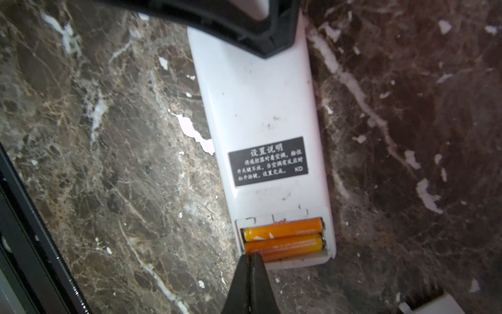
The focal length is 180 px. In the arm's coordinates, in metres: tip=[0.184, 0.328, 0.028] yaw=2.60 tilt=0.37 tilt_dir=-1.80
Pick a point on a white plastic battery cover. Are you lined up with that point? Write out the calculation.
White plastic battery cover: pixel (257, 93)
Going straight down, the gripper lands at: (250, 242)
Error right in the image: about 0.005 m
Error up in the image: about 0.082 m
Image right, in the arm's axes = (cos(yaw), sin(yaw)) = (cos(2.60), sin(2.60)) = (-0.857, 0.516)
Image up, in the arm's axes = (-sin(yaw), cos(yaw)) = (-0.516, -0.857)
Move = error right * image right + error up * image up = 0.005 * (-0.857, 0.516) + 0.082 * (-0.516, -0.857) = (-0.047, -0.068) m
Goal = tip + move = (0.184, 0.328) + (-0.047, -0.068) = (0.137, 0.260) m
Distance to move = sqrt((-0.047)^2 + (-0.068)^2) = 0.083 m
Lined up (within 0.02 m)? 0.083 >= 0.02, so no
